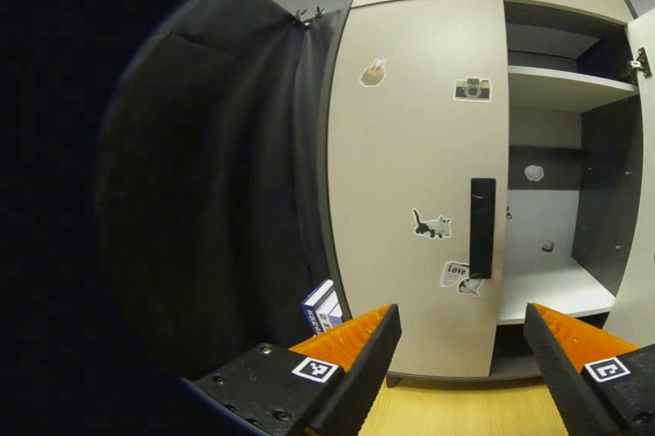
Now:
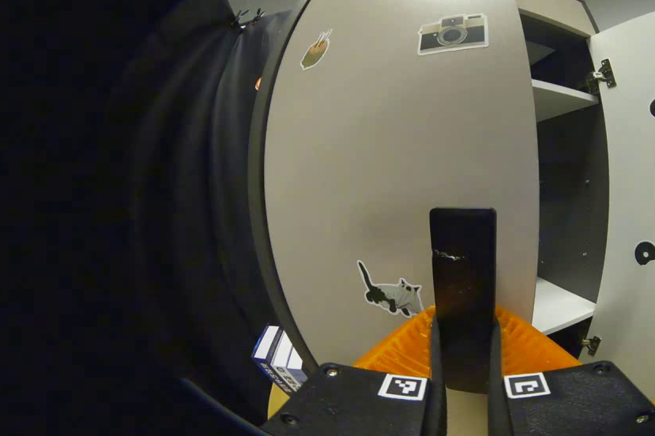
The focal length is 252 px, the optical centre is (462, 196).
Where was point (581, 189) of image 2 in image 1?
[622, 181]
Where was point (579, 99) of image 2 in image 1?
[619, 89]
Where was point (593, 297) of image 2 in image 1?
[615, 292]
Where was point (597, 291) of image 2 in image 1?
[618, 287]
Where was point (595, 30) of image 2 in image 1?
[632, 16]
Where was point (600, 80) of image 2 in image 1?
[638, 70]
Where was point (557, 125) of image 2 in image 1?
[603, 115]
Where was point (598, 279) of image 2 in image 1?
[621, 275]
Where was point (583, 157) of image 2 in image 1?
[625, 149]
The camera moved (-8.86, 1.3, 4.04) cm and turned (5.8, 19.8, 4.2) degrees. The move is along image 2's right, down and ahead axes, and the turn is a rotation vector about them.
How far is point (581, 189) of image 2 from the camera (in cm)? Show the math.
Match in image 1: (622, 181)
Lens distortion: too large to triangulate
Depth ≈ 45.6 cm
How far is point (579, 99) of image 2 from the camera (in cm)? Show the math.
Match in image 1: (619, 89)
Lens distortion: too large to triangulate
Depth ≈ 38.0 cm
